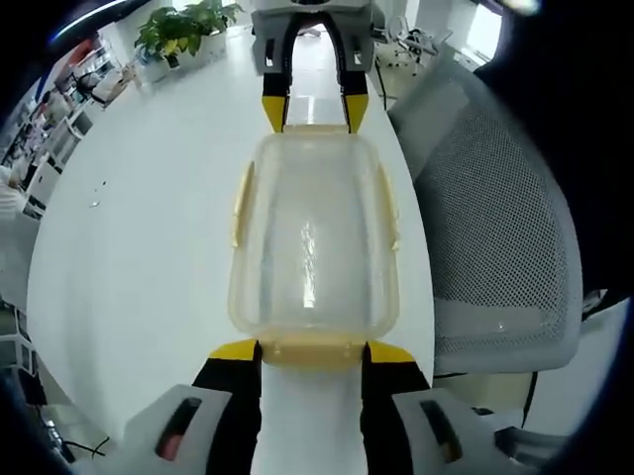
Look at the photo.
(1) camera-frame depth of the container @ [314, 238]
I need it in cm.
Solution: approximately 18.7 centimetres
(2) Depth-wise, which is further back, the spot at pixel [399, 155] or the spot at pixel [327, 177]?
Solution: the spot at pixel [399, 155]
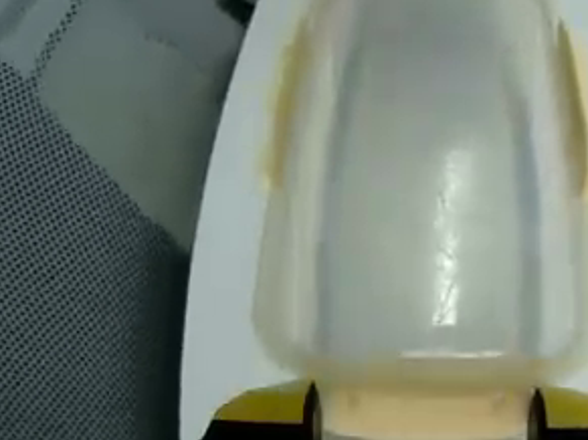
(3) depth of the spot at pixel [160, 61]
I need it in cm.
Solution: approximately 27.3 centimetres
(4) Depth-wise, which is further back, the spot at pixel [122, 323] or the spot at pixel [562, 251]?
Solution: the spot at pixel [122, 323]
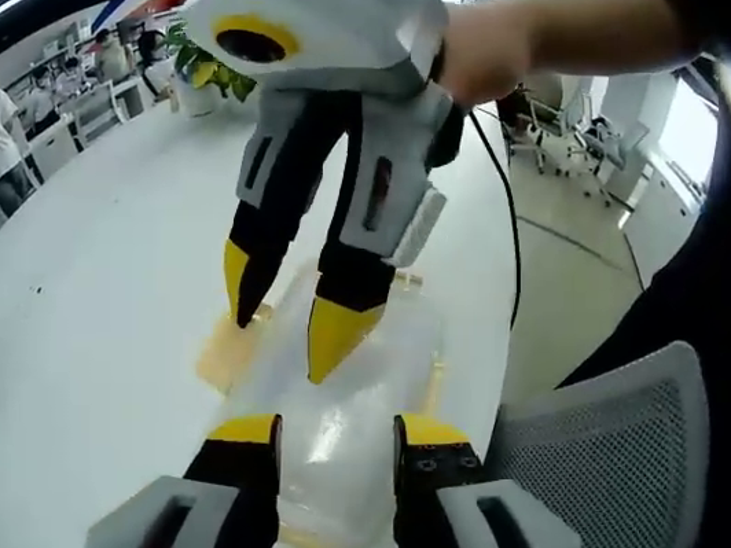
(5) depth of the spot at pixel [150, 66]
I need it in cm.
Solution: approximately 105.3 centimetres
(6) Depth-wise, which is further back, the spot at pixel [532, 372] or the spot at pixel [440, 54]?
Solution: the spot at pixel [532, 372]
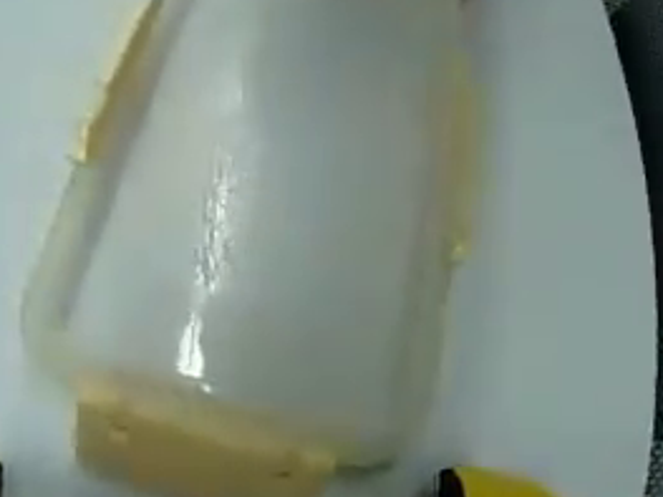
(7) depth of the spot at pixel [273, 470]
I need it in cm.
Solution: approximately 12.0 centimetres
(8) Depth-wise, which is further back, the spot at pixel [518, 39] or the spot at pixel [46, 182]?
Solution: the spot at pixel [518, 39]
